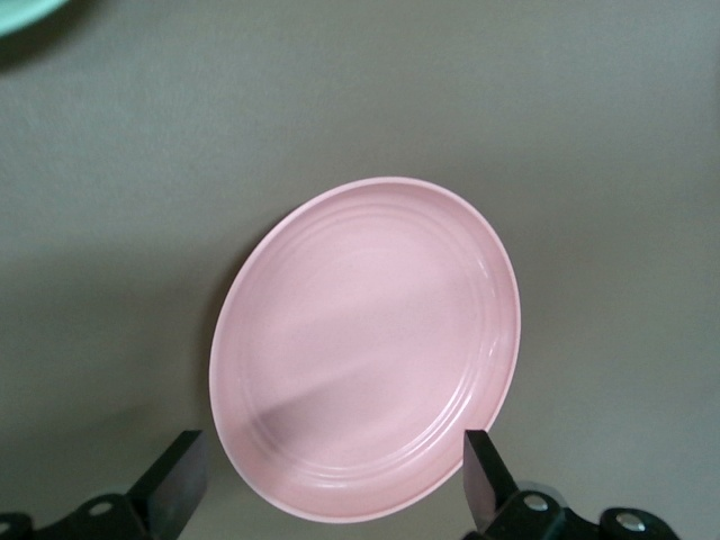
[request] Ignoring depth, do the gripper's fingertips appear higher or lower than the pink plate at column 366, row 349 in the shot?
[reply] lower
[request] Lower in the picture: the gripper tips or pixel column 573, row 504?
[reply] pixel column 573, row 504
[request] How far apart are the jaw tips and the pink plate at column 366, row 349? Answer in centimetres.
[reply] 9.9
